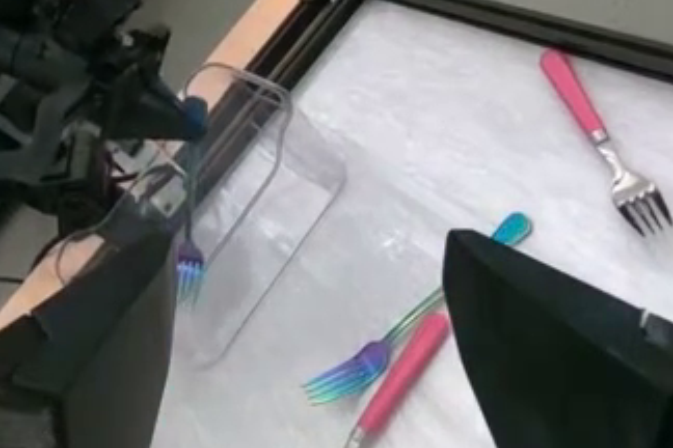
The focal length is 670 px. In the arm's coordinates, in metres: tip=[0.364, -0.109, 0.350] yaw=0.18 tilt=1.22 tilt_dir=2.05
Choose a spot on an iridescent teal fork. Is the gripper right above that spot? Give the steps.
Iridescent teal fork: pixel (358, 372)
Spot straight below the gripper: below the image
Gap right in the image ≈ -0.186 m
Gap up in the image ≈ 0.151 m
Image right, in the arm's axes = (cos(yaw), sin(yaw)) = (cos(0.18), sin(0.18)) = (0.984, 0.179)
Image up, in the arm's axes = (-sin(yaw), cos(yaw)) = (-0.179, 0.984)
Move = gap right × image right + gap up × image up = -0.186 × (0.984, 0.179) + 0.151 × (-0.179, 0.984) = (-0.210, 0.115) m
New position = tip + move = (0.364, -0.109) + (-0.210, 0.115) = (0.154, 0.006) m
Distance to move = √((-0.210)² + 0.115²) = 0.239 m
Lined up (within 0.02 m)? 0.239 ≥ 0.02, so no
